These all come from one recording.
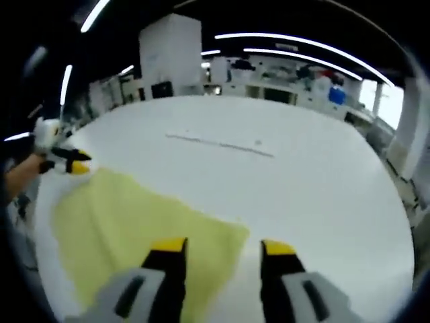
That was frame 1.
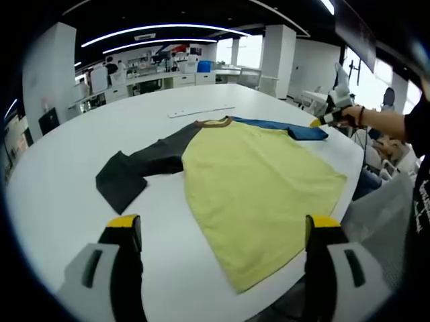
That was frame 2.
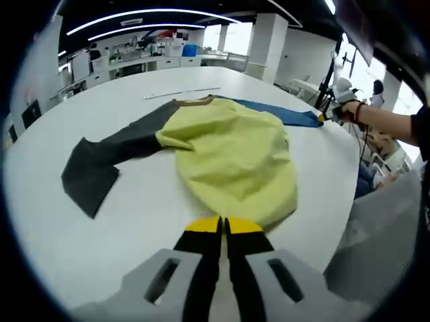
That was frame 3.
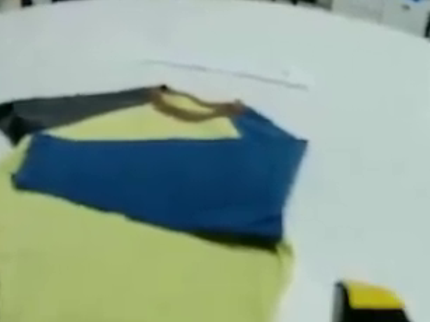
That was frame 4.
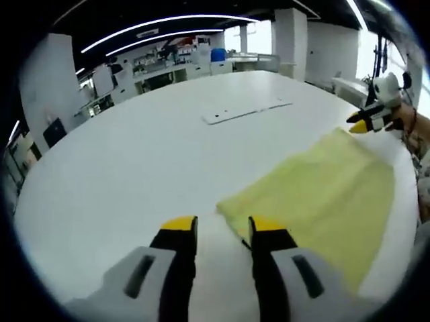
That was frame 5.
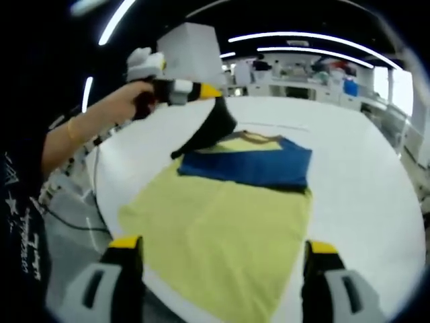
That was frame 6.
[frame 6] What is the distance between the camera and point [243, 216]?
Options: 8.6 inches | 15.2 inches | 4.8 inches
8.6 inches
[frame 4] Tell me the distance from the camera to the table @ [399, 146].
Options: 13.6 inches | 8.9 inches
13.6 inches
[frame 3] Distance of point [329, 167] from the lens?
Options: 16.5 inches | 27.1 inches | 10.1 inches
10.1 inches
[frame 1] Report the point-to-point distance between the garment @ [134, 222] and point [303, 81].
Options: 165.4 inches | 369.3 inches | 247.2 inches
247.2 inches
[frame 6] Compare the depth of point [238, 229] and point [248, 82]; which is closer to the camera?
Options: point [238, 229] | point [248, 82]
point [238, 229]
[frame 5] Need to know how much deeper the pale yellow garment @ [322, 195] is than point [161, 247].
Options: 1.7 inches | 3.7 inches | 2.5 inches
3.7 inches
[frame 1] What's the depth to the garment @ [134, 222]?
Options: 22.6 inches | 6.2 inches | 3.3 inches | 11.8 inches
6.2 inches
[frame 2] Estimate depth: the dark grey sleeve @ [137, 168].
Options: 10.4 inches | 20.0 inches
10.4 inches
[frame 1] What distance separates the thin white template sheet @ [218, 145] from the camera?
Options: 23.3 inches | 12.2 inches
12.2 inches
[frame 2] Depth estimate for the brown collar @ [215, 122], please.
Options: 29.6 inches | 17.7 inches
17.7 inches
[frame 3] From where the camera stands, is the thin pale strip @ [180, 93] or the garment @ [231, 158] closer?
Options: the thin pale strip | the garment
the garment
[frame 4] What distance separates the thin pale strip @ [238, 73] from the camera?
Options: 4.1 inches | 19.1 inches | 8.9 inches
19.1 inches
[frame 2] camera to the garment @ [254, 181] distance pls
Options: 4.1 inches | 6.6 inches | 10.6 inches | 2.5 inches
10.6 inches
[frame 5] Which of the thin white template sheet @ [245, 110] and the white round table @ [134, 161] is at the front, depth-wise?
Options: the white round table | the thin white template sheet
the white round table
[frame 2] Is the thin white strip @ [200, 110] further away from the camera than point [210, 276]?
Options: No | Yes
Yes
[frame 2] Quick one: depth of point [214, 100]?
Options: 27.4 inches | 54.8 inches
27.4 inches
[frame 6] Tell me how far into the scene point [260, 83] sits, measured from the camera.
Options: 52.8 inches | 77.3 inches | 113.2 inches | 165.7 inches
77.3 inches
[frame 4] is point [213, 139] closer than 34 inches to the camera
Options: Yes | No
Yes
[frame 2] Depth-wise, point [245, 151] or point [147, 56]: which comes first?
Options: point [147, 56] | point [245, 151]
point [245, 151]
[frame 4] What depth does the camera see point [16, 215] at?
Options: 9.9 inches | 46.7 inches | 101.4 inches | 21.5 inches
9.9 inches
